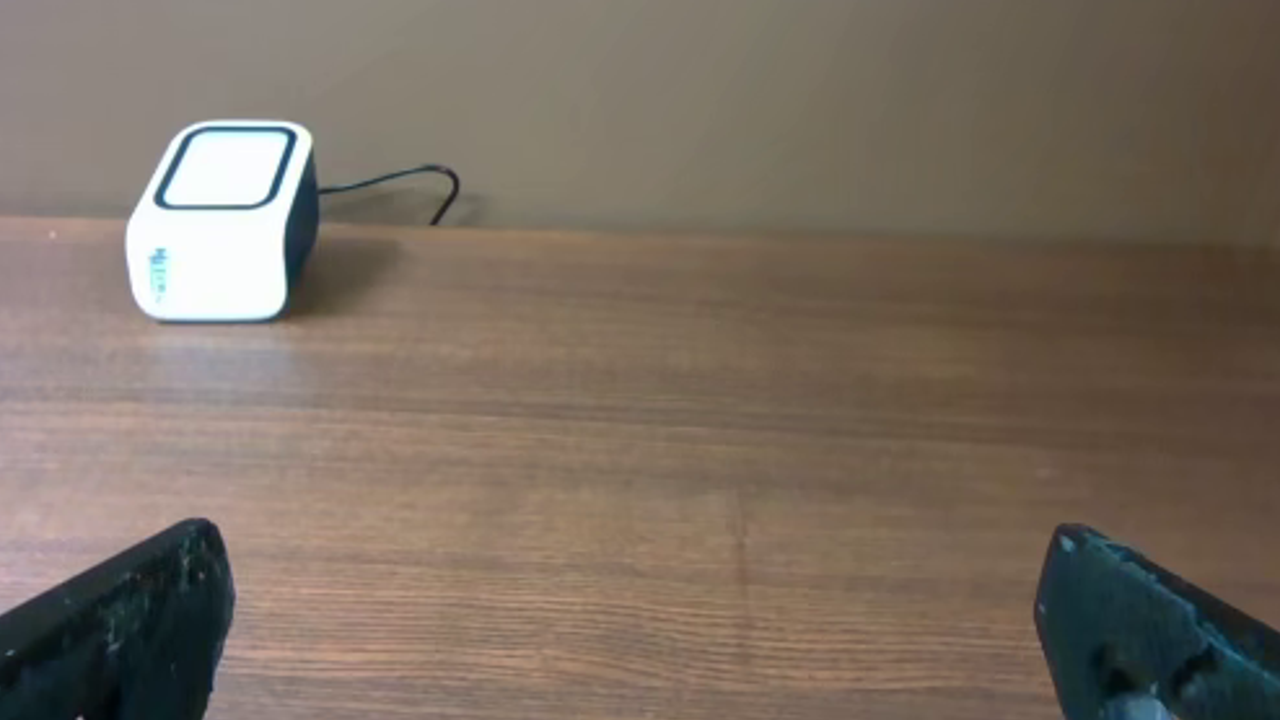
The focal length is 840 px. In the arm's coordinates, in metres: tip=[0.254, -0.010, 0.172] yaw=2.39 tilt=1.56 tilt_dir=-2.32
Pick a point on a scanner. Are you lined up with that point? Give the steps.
Scanner: at (224, 224)
Where the gripper would land, going straight down: below the image
Offset right in the image ≈ -0.233 m
Offset up in the image ≈ 0.363 m
Image right, in the arm's axes = (cos(yaw), sin(yaw)) = (cos(2.39), sin(2.39)) = (-0.731, 0.683)
Image up, in the arm's axes = (-sin(yaw), cos(yaw)) = (-0.683, -0.731)
Move = offset right × image right + offset up × image up = -0.233 × (-0.731, 0.683) + 0.363 × (-0.683, -0.731) = (-0.078, -0.424) m
Goal = tip + move = (0.254, -0.010) + (-0.078, -0.424) = (0.176, -0.434) m
Distance to move = √((-0.078)² + (-0.424)²) = 0.431 m
Lined up (within 0.02 m)? 0.431 ≥ 0.02, so no
